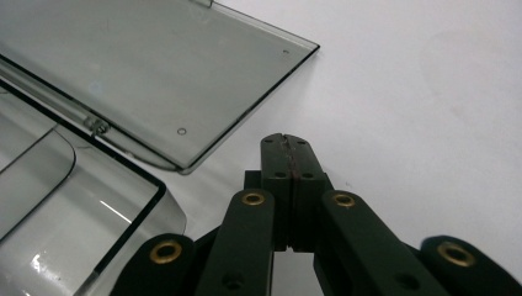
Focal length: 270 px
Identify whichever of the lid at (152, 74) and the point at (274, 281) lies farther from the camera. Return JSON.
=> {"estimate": "lid at (152, 74)"}
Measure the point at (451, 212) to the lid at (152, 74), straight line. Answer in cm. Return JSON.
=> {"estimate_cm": 16.4}
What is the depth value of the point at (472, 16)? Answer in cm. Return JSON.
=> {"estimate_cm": 18.9}
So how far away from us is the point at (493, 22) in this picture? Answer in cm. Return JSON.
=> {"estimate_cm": 18.6}
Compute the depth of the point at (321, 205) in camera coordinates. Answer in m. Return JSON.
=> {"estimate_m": 0.071}
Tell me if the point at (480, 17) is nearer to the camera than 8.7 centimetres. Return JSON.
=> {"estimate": false}
